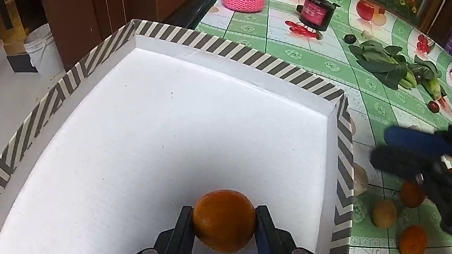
**Question:** Which half of the picture (left or right) would you mask so that the part of the white tray @ (x=148, y=120) disappears? Format: JSON
**Answer:** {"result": "left"}

**Question:** Turning the camera which way, left or right, would succeed in moving the white tray @ (x=148, y=120) toward the centre of the frame? Format: JSON
**Answer:** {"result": "left"}

